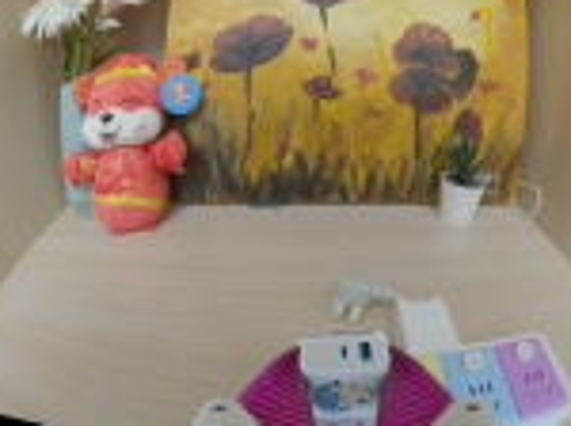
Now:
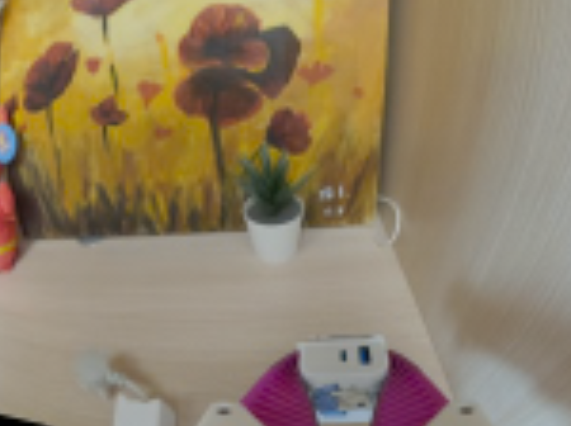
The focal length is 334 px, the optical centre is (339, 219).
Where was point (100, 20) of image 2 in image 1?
[318, 8]
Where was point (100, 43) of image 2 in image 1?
[318, 27]
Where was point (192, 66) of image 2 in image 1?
[403, 65]
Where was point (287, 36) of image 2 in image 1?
[470, 57]
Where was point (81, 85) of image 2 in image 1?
[294, 58]
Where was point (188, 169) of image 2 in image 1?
[391, 146]
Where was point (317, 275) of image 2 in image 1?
[492, 233]
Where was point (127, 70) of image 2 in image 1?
[346, 56]
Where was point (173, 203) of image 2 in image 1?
[371, 174]
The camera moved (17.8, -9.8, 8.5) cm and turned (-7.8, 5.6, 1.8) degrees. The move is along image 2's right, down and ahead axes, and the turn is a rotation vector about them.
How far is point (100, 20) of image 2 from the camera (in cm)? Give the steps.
Same point in image 1: (318, 8)
Lens distortion: too large to triangulate
Depth by eye: about 22.2 cm
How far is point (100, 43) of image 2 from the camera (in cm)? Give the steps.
Same point in image 1: (318, 27)
Lens distortion: too large to triangulate
Depth by eye: about 23.4 cm
